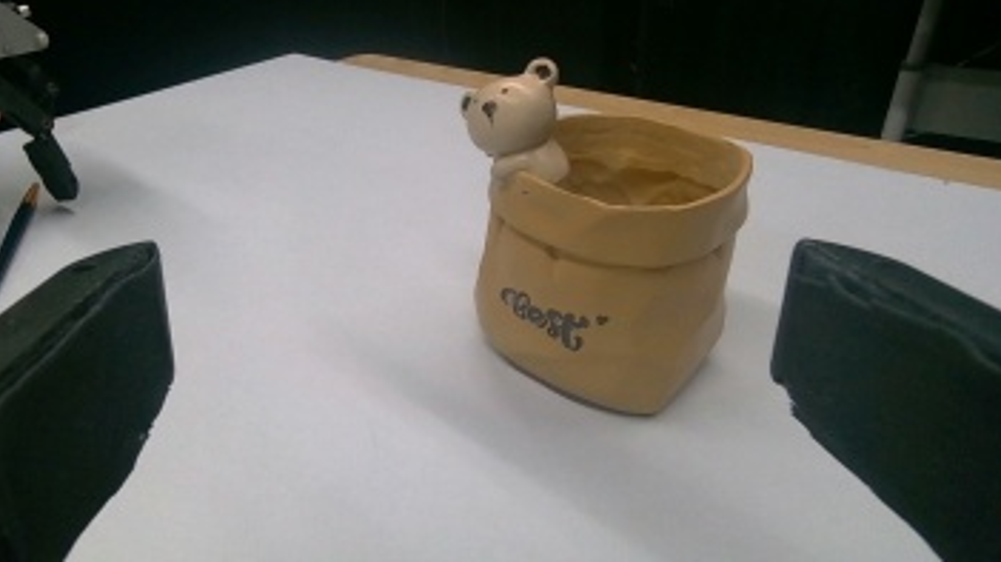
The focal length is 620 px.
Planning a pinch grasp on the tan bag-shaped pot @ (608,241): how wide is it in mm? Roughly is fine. 72
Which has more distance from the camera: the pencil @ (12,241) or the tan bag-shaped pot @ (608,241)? pencil
